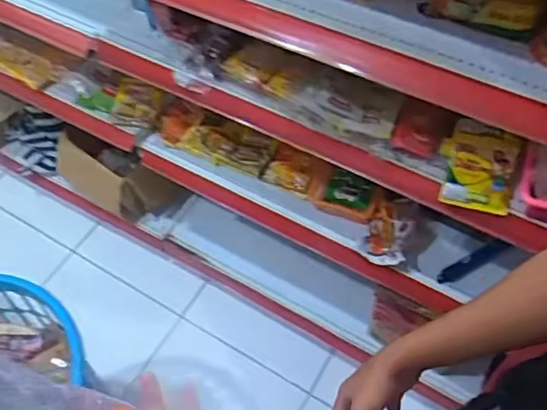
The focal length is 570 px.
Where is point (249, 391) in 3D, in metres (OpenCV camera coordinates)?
(-0.060, 0.477, 1.455)

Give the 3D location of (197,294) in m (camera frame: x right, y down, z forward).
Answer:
(-0.213, 0.249, 1.583)

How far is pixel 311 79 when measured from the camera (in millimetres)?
866

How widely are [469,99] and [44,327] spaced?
0.933 metres

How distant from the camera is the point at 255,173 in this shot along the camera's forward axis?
47.25 inches

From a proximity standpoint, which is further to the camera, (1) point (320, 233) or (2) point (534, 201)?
(1) point (320, 233)

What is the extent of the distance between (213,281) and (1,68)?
2.475 feet

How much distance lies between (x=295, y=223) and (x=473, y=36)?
22.73 inches

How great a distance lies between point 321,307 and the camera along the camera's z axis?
143.4 centimetres

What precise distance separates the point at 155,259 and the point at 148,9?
0.813 meters

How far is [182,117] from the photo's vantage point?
4.216ft

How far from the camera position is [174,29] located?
100.3 centimetres

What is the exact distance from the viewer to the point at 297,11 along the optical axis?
728mm

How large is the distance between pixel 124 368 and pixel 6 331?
0.421 metres

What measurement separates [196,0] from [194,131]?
0.477 metres

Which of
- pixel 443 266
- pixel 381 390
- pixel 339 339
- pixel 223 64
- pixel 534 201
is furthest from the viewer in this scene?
pixel 339 339

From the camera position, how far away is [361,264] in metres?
1.103

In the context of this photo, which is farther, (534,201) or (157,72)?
(157,72)

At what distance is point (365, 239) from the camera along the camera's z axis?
109.5 centimetres

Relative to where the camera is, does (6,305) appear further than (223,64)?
Yes

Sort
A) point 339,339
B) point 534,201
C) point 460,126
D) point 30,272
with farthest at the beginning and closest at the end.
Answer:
point 30,272
point 339,339
point 460,126
point 534,201

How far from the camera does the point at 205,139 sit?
48.42 inches

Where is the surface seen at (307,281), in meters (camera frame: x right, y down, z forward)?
(0.087, 0.198, 1.461)
